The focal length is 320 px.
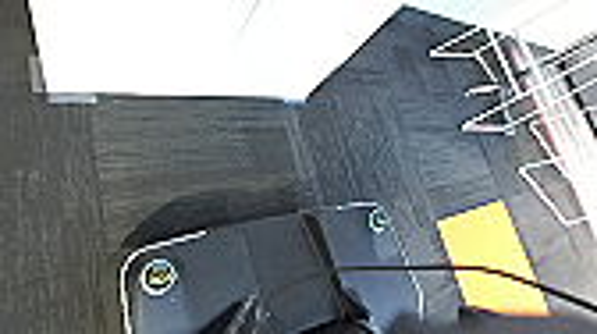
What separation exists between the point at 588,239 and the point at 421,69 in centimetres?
177.0

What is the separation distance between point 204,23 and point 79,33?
0.834 feet

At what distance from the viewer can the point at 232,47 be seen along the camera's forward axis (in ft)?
2.747

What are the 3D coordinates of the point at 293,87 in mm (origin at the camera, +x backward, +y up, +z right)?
(-1144, 318, -4)

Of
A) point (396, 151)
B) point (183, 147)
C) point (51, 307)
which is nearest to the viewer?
point (51, 307)

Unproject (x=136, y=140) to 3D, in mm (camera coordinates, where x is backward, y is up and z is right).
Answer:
(-864, 96, -427)

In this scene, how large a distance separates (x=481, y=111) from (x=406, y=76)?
2.248 feet

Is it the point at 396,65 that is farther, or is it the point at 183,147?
the point at 396,65

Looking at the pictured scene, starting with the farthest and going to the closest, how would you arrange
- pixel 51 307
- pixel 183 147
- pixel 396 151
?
pixel 396 151
pixel 183 147
pixel 51 307

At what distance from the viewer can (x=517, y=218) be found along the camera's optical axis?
1.805 m

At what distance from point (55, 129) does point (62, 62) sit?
0.539ft

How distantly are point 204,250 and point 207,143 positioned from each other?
45.6 cm

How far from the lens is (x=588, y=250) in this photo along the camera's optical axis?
216.7cm

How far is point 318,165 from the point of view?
3.859 feet

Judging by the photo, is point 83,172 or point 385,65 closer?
point 83,172

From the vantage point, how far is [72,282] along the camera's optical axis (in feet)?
2.287

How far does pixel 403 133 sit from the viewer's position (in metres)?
1.509

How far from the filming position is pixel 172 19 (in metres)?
0.692

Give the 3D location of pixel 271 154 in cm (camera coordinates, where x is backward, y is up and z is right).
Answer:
(-108.7, 7.2, -7.6)

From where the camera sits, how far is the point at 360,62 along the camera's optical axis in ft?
4.995

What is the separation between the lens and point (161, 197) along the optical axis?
85.2 cm

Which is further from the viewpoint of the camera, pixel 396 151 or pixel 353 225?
pixel 396 151

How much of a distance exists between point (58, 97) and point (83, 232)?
34.8 centimetres
